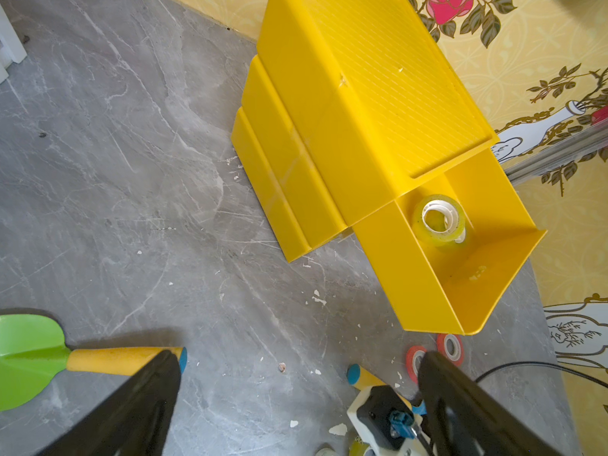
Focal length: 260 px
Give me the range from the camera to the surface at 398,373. approx. 15.7 in
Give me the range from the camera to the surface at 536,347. approx. 22.2 in
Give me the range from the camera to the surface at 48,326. approx. 9.5 in
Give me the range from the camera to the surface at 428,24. approx. 18.9 in
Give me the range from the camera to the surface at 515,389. approx. 19.6 in
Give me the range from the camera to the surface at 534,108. approx. 24.5 in
